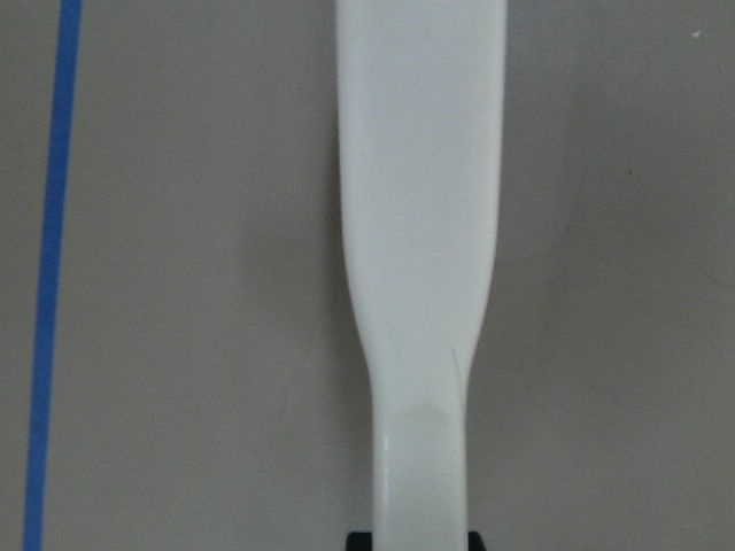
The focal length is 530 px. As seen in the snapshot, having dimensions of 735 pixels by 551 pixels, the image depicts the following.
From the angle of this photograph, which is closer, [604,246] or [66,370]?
[604,246]

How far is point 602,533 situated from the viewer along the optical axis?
0.242m

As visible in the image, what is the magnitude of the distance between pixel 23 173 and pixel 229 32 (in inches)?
4.57

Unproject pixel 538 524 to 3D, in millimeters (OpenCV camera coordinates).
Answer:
(78, 115, 244)

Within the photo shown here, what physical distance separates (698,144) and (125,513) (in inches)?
12.26

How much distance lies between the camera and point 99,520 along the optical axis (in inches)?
10.32

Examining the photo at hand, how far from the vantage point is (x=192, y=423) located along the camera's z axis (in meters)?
0.252

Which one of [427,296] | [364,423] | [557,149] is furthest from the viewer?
[364,423]

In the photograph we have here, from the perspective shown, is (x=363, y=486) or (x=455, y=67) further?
(x=363, y=486)

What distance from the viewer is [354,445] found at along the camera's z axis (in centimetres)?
24.8

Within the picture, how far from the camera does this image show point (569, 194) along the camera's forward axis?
226 mm

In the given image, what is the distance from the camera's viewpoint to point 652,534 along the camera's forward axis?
9.47 inches

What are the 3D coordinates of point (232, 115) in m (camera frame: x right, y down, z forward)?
(-0.060, -0.070, 0.234)

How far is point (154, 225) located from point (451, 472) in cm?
17.4

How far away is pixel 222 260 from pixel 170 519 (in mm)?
131

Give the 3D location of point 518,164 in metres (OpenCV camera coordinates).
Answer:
(0.064, -0.046, 0.226)

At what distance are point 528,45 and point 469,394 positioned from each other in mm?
152

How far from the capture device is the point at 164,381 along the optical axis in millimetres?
251

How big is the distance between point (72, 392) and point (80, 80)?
145 millimetres

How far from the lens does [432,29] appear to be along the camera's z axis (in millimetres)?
151

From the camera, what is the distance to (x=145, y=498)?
0.849 feet

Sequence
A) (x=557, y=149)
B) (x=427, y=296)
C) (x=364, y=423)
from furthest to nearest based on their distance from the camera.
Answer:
(x=364, y=423) > (x=557, y=149) > (x=427, y=296)
